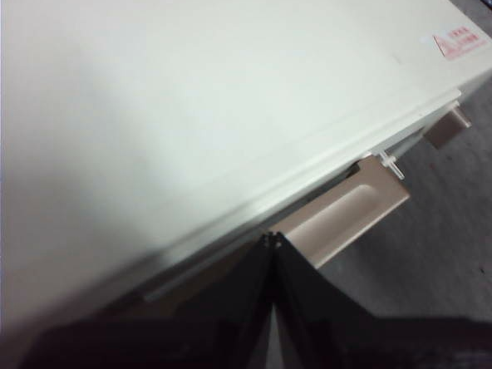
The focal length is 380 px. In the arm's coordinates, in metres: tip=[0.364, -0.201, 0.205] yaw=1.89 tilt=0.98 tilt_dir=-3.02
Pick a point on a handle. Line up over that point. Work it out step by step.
Handle: pixel (349, 210)
Where the gripper would land: (272, 246)
Offset right in the image ~ 0.034 m
Offset up in the image ~ 0.020 m
Image right, in the arm's axes = (cos(yaw), sin(yaw)) = (cos(1.89), sin(1.89)) = (-0.314, 0.949)
Image up, in the arm's axes = (-sin(yaw), cos(yaw)) = (-0.949, -0.314)
Move = offset right * image right + offset up * image up = 0.034 * (-0.314, 0.949) + 0.020 * (-0.949, -0.314) = (-0.030, 0.026) m
New position = tip + move = (0.364, -0.201) + (-0.030, 0.026) = (0.334, -0.175) m
Distance to move = sqrt((-0.030)**2 + 0.026**2) = 0.040 m
Lined up before the move (within 0.02 m)? 0.040 >= 0.02, so no
